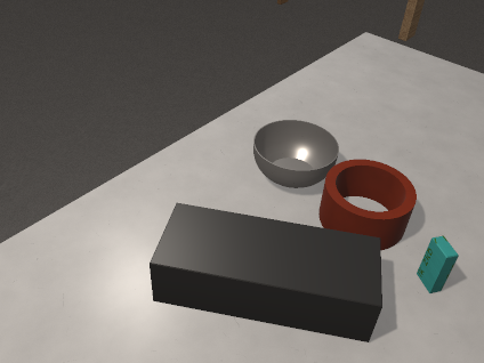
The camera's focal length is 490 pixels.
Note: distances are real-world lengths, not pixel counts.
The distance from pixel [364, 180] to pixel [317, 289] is 20 centimeters.
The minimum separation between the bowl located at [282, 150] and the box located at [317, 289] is 9 centimeters.
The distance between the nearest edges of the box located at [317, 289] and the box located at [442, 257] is 5 centimeters.
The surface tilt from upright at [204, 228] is 90°.
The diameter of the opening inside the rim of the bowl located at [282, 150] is 10 centimeters.
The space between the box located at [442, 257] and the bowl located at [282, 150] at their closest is 14 centimeters.
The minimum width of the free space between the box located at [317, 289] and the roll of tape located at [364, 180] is 3 centimeters.
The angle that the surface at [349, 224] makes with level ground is 90°.
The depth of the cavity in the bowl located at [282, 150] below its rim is 4 centimeters.
